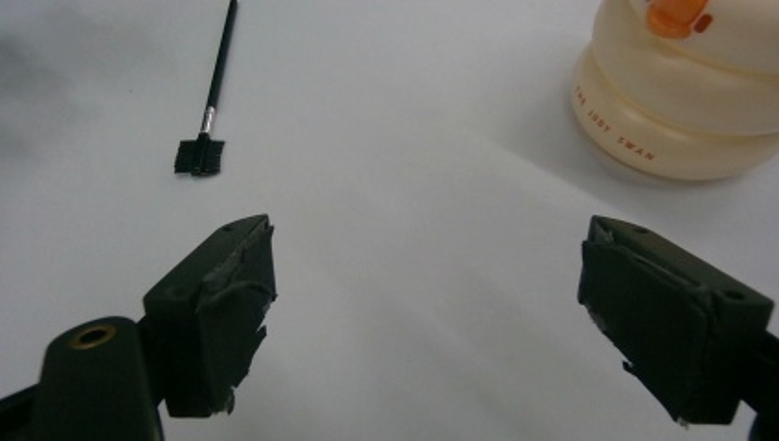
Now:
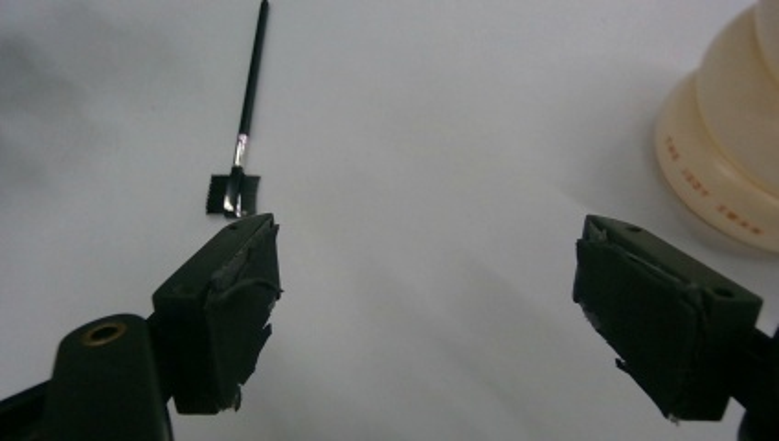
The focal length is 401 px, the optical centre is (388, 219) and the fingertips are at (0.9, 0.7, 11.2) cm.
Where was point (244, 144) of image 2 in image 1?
[211, 114]
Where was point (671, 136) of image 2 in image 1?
[580, 89]
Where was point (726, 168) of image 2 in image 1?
[628, 109]
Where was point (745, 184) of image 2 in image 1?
[645, 121]
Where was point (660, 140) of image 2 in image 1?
[574, 97]
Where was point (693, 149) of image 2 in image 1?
[597, 95]
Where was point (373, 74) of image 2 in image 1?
[328, 56]
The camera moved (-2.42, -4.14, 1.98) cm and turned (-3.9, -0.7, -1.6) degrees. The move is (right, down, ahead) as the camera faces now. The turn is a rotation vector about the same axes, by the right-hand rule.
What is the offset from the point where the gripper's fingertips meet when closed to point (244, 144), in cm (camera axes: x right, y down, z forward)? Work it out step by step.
In image 1: (211, 114)
Lens distortion: small
With the camera's turn undone = (211, 114) rotated by (3.9, 0.7, 1.6) degrees = (217, 80)
Disparity in y = 80 − 144 = -64 px
Pixels from centre = 80 − 219 = -139 px
Depth = (focal length × move down − pixels from centre × move ahead) ÷ disparity = (401 × (-4.14) − (-139) × 1.98) ÷ (-64) = (-1660.14 − (-275.22)) ÷ (-64) = -1384.92 ÷ (-64) = 21.6 cm
Right of the camera = (x − centre x) × depth ÷ focal length = (244 − 388) × 21.6 ÷ 401 = -7.8 cm
Down from the camera = (y − centre y) × depth ÷ focal length = (144 − 219) × 21.6 ÷ 401 = -4.0 cm
From the fingertips = (right, down, depth) − fingertips = (-7.8, -4.0, 21.6) − (0.9, 0.7, 11.2) = (-8.7, -4.7, 10.4) cm
Between the fingers? no
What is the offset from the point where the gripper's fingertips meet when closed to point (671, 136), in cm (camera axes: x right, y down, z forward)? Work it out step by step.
In image 1: (580, 89)
Lens distortion: small
With the camera's turn undone = (580, 89) rotated by (3.9, 0.7, 1.6) degrees = (595, 63)
Disparity in x = 595 − 671 = -76 px
Pixels from centre = 595 − 388 = 207 px
Depth = (focal length × move right − pixels from centre × move ahead) ÷ disparity = (401 × (-2.42) − 207 × 1.98) ÷ (-76) = (-970.42 − 409.86) ÷ (-76) = -1380.28 ÷ (-76) = 18.2 cm
Right of the camera ≈ 13.0 cm
Down from the camera ≈ -3.8 cm
From the fingertips = (right, down, depth) − fingertips = (13.0, -3.8, 18.2) − (0.9, 0.7, 11.2) = (12.1, -4.5, 7.0) cm
Between the fingers? no
